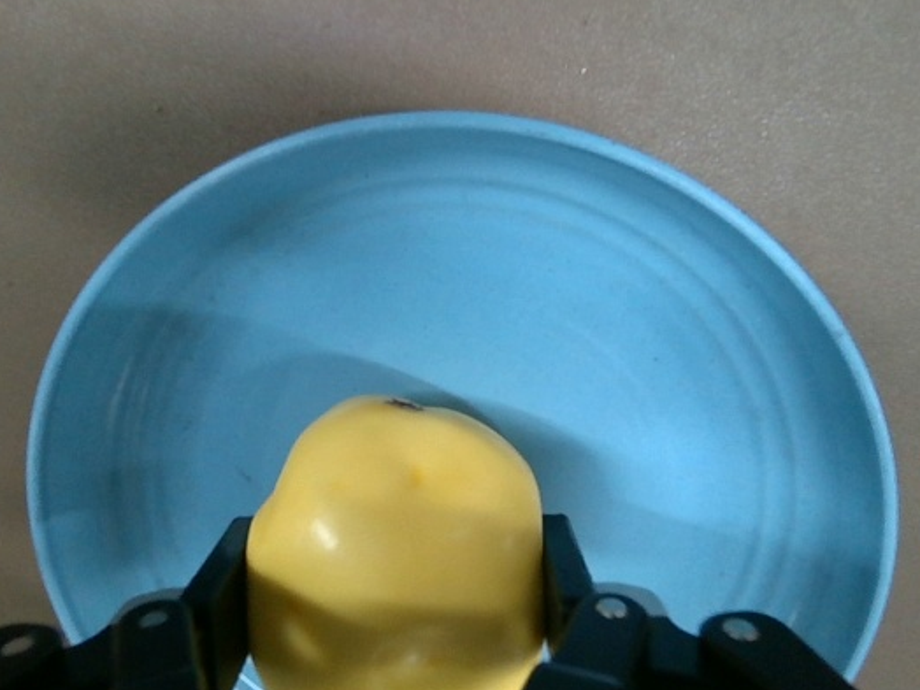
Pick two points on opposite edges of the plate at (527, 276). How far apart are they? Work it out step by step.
Physical size ~ 17.8 cm
Edges: (46, 365), (878, 405)
Size in the image = sqrt((878 - 46)**2 + (405 - 365)**2) = 833 px
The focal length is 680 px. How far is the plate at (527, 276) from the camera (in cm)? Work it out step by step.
Distance from the camera = focal length * physical size / size in the image = 680 * 17.8 / 833 = 14.5 cm
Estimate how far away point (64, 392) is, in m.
0.158
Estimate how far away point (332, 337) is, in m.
0.163
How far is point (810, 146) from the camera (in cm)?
15.1
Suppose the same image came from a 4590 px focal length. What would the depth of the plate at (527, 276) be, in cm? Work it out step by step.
Distance from the camera = focal length * physical size / size in the image = 4590 * 17.8 / 833 = 98.1 cm
